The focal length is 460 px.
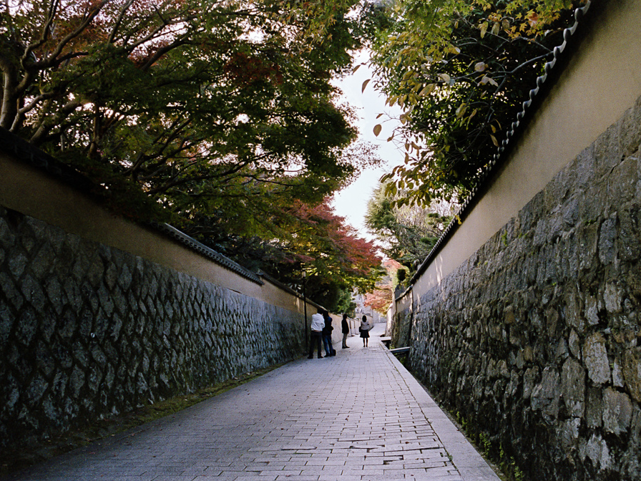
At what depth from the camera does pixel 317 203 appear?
32.9 ft

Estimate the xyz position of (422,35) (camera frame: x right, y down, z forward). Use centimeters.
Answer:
(94, -190, 426)

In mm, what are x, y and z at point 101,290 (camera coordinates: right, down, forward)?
(-3165, 730, 6587)

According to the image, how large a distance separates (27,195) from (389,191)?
413 centimetres

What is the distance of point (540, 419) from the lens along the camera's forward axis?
158 inches

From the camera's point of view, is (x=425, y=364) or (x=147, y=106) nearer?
(x=147, y=106)

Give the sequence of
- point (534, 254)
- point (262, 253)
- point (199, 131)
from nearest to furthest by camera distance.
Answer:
point (534, 254) → point (199, 131) → point (262, 253)

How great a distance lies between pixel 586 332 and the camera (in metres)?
3.36

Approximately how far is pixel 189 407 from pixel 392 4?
285 inches

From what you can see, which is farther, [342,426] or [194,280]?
[194,280]

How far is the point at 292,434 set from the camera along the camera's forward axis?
5.43 metres

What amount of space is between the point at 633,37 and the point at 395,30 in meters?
3.83

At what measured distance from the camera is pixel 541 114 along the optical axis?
4.65 meters

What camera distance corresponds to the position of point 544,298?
13.6 feet

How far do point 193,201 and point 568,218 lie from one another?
7.36 m

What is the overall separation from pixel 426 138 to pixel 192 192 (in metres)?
5.54

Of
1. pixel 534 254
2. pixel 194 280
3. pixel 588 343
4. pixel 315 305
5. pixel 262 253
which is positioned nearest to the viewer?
pixel 588 343

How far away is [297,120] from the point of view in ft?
26.2

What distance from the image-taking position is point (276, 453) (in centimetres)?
464

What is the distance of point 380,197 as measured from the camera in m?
27.1

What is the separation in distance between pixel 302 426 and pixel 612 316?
160 inches

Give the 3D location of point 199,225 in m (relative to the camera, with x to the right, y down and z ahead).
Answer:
(-4.07, -0.51, 15.31)

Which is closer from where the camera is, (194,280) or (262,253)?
(194,280)
